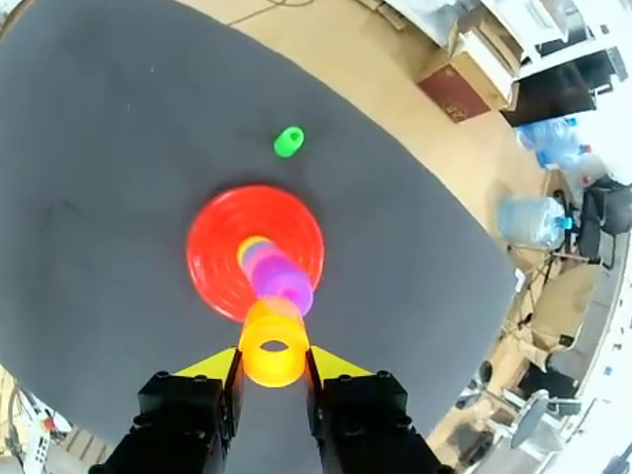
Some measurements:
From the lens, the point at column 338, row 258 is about 402 millimeters away.
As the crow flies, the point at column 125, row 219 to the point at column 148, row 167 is 73 millimeters.
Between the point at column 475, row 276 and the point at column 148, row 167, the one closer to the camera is the point at column 148, row 167.
